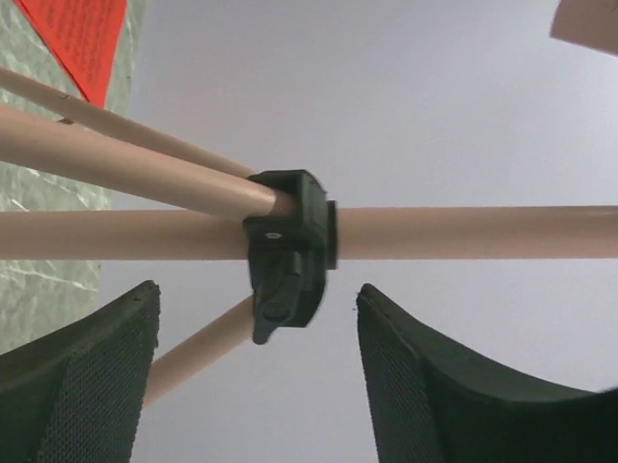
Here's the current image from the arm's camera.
How far does the camera sit from the black collar?
=> The depth is 14.7 centimeters.
